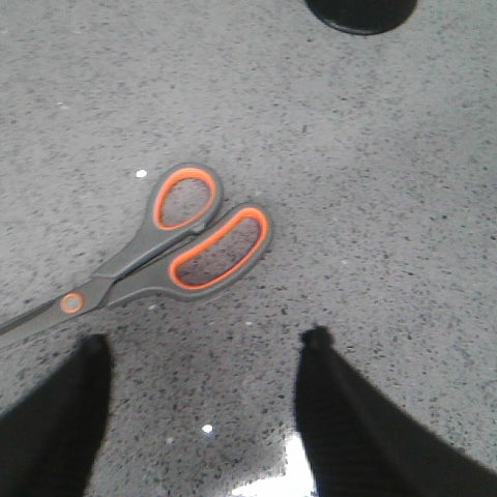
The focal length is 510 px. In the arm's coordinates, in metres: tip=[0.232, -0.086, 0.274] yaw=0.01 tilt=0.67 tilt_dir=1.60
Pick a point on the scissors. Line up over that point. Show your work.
Scissors: at (141, 269)
Spot straight below the gripper: (201, 385)
Offset right in the image ≈ -0.035 m
Offset up in the image ≈ 0.061 m
Image right, in the arm's axes = (cos(yaw), sin(yaw)) = (cos(0.01), sin(0.01)) = (1.000, 0.010)
Image up, in the arm's axes = (-sin(yaw), cos(yaw)) = (-0.010, 1.000)
Move = offset right × image right + offset up × image up = -0.035 × (1.000, 0.010) + 0.061 × (-0.010, 1.000) = (-0.036, 0.061) m
New position = tip + move = (0.232, -0.086) + (-0.036, 0.061) = (0.196, -0.025) m
Length of the move = √((-0.036)² + 0.061²) = 0.071 m
Lined up before the move (within 0.02 m)? 0.071 ≥ 0.02, so no
